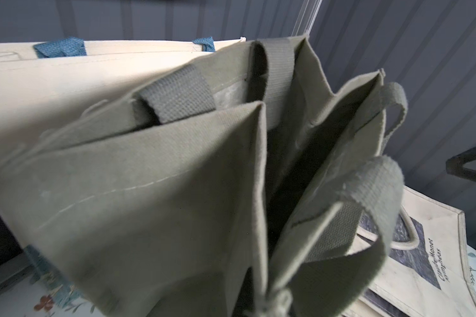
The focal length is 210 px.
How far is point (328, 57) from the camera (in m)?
0.60
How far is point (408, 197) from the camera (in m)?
0.56
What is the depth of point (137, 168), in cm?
9.2
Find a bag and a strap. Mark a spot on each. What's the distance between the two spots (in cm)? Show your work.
Bag: at (136, 194), depth ≈ 10.0 cm
Strap: at (178, 96), depth ≈ 9.2 cm
Difference across the image ≈ 4.7 cm
Depth difference = 10.0 - 9.2 = 0.8 cm
Distance = √(difference across the image² + depth difference²) = √(4.7² + 0.8²) = 4.8 cm
